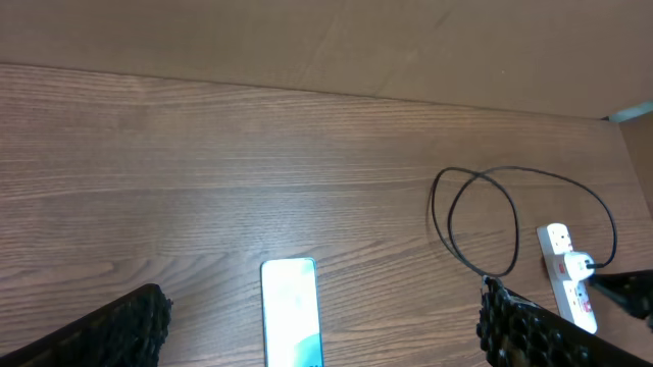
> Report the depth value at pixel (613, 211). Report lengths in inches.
About 30.3 in
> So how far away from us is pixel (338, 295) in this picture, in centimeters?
About 48.2 cm
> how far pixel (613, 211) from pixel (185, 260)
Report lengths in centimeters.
About 92.2 cm
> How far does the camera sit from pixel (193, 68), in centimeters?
About 46.9 cm
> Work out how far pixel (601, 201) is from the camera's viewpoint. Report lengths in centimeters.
About 76.5 cm
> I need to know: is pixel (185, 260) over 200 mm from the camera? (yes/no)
Yes
